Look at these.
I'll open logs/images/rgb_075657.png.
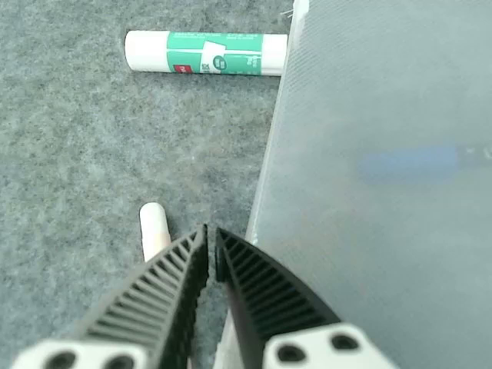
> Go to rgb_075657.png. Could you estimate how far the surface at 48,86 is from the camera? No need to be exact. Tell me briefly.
19 centimetres or so.
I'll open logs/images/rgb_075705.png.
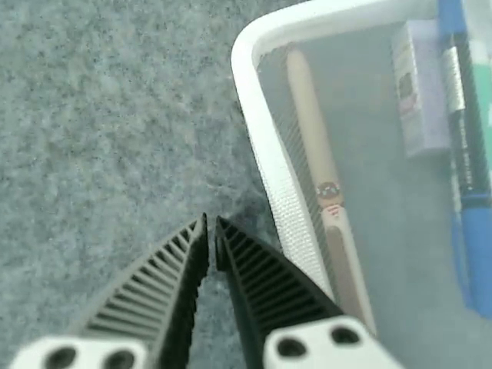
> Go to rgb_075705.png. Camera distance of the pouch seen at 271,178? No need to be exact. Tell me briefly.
14 centimetres from the camera.
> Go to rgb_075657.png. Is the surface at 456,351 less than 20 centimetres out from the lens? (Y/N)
Y.
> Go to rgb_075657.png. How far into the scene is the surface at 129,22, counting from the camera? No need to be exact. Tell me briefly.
19 centimetres.
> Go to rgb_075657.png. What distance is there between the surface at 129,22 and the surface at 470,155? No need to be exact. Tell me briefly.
Roughly 19 centimetres.
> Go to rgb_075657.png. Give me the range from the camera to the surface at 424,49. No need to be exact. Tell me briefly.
Approximately 16 centimetres.
